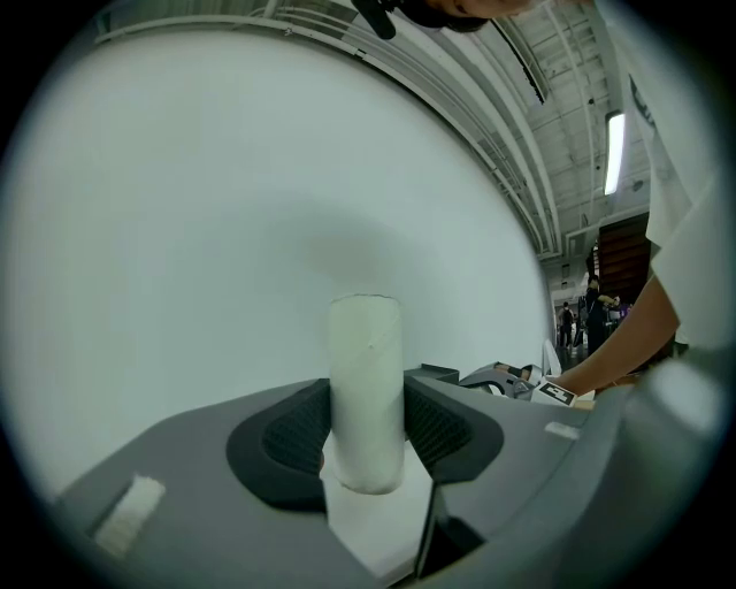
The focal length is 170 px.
(1) So how far away from us is the spot at (228, 191) in this picture? Answer in a sentence.
Solution: The camera depth at the spot at (228, 191) is 21.3 cm.
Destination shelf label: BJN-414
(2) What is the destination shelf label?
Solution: The destination shelf label is BJN-414.
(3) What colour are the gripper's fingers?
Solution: The gripper's fingers are black.
(4) What depth would a depth sensor at the camera report for the spot at (510, 190)? Answer in a sentence.
Solution: The spot at (510, 190) lies at roughly 131.7 cm from the camera.
(5) What is the true 3D distance from the spot at (510, 190) to the spot at (366, 379)? Answer in a sentence.
Solution: Taking depth into account, the spot at (510, 190) and the spot at (366, 379) are 218.7 cm apart.
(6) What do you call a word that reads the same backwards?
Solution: A word that reads the same backwards is called a palindrome.
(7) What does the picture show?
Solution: A fisheye view shows a gripper with a pale cylinder between its fingers, in front of a large white surface, with a person at the right and an industrial-style ceiling above.
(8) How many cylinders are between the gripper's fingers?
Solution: There is one cylinder between the fingers.
(9) Are the camera and the spot at (366, 379) separated by more than 20 cm? Answer yes or no.
Solution: no
